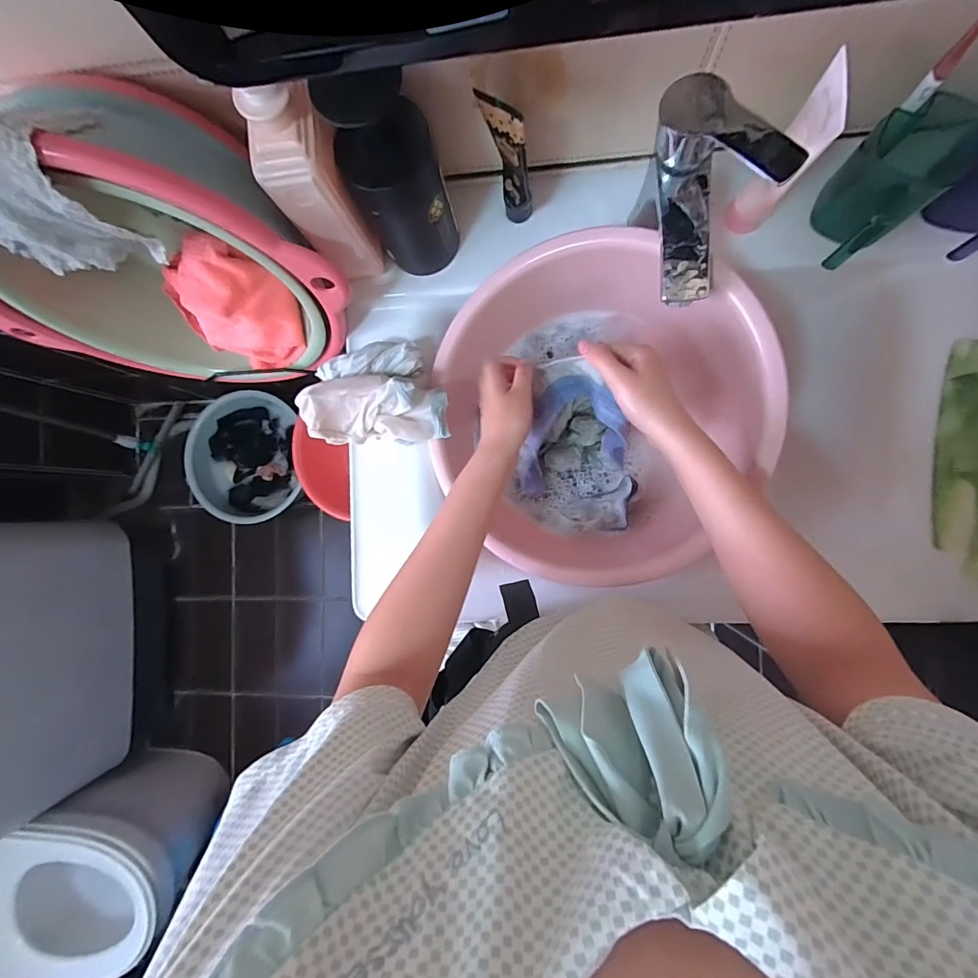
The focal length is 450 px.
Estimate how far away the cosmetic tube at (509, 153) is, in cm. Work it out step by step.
Endpoints: (486, 92), (521, 223)
True size ~ 12.8 cm
Size in pixels = sqrt((521 - 486)**2 + (223 - 92)**2) = 136 px
Distance from the camera = focal length * true size / size in pixels = 450 * 12.8 / 136 = 42.4 cm
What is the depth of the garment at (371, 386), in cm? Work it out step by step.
Endpoints: (295, 399), (446, 399)
True size ~ 16.5 cm
Size in pixels = 446 - 295 = 151 px
Distance from the camera = focal length * true size / size in pixels = 450 * 16.5 / 151 = 49.2 cm
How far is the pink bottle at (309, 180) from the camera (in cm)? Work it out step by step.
Endpoints: (268, 85), (349, 279)
True size ~ 19.0 cm
Size in pixels = sqrt((349 - 268)**2 + (279 - 85)**2) = 210 px
Distance from the camera = focal length * true size / size in pixels = 450 * 19.0 / 210 = 40.7 cm
